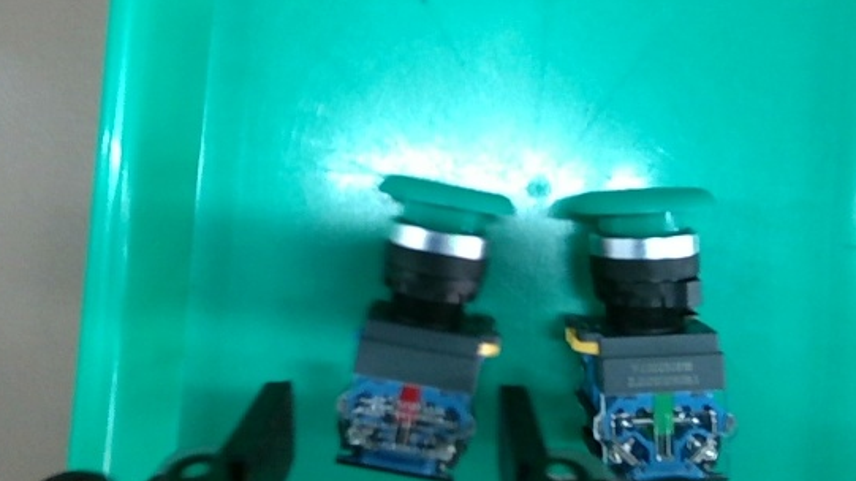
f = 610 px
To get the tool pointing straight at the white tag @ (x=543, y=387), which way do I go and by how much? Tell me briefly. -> This photo doesn't show any white tag.
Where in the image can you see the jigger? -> I can't spot any jigger.
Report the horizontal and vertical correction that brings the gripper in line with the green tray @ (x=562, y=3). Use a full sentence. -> Centering the claw on the green tray @ (x=562, y=3) means moving it 50 millimetres to the right and 116 millimetres up.
